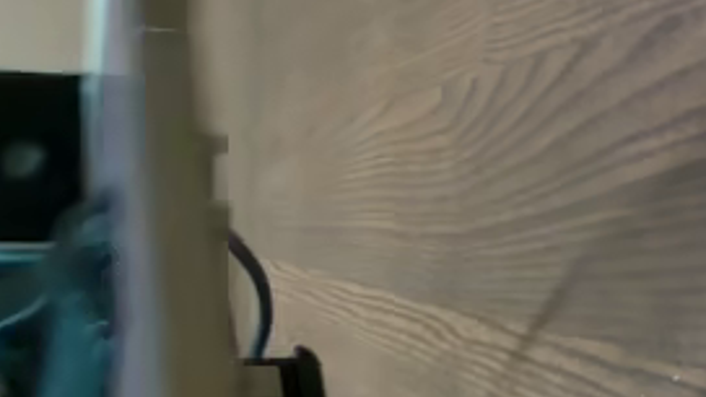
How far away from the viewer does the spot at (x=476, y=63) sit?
The spot at (x=476, y=63) sits about 45.7 cm away.
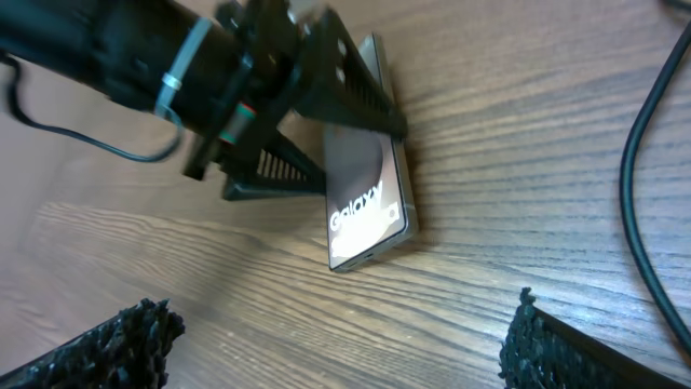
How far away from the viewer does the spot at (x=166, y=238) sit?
The spot at (x=166, y=238) sits about 38.6 cm away.
